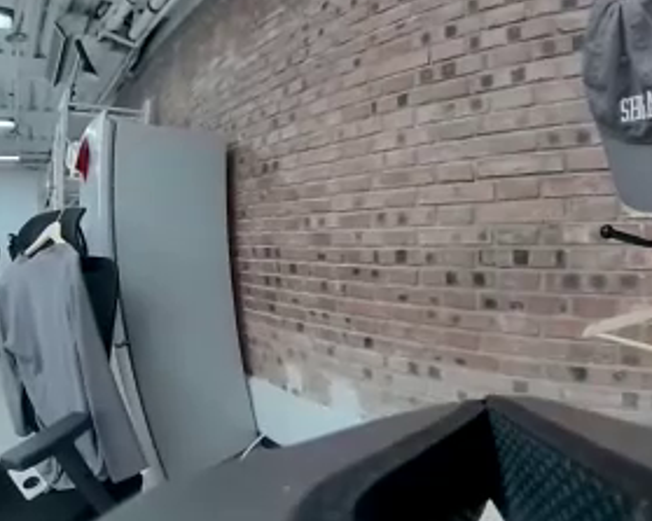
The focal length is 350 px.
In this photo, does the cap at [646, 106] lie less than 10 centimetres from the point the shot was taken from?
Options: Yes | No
No
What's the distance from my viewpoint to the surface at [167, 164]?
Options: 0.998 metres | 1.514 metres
1.514 metres
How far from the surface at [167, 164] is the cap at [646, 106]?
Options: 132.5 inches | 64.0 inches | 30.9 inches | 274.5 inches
64.0 inches
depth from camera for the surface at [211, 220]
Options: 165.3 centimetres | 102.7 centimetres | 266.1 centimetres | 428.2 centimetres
165.3 centimetres
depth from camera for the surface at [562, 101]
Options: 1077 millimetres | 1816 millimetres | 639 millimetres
639 millimetres
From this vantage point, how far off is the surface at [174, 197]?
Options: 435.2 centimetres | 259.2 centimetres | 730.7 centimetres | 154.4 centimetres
154.4 centimetres
